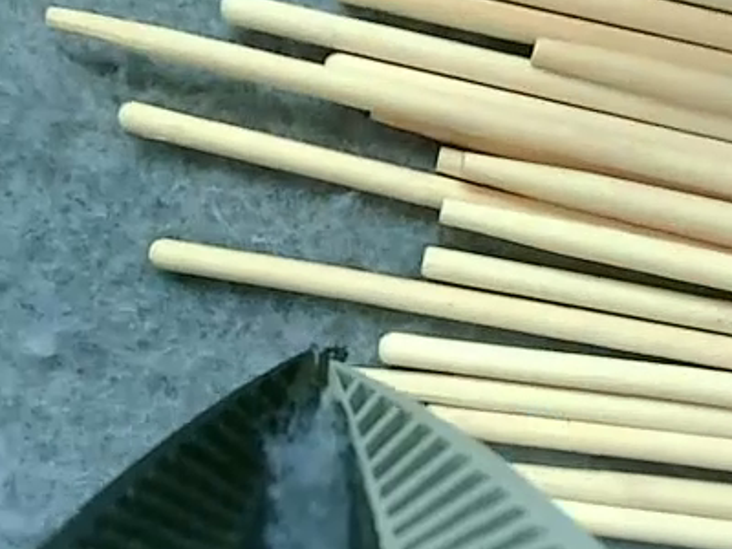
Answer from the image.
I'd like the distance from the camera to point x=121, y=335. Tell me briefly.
Close to 15.3 cm.

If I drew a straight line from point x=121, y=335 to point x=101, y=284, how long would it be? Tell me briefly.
About 1.0 cm, straight-line.

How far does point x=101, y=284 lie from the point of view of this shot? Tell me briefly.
Looks like 15.3 cm.

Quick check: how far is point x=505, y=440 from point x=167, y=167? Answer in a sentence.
It comes to 7.8 cm.

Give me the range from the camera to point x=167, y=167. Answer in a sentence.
That's 14.9 cm.

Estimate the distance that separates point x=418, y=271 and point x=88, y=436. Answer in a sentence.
That's roughly 6.9 cm.

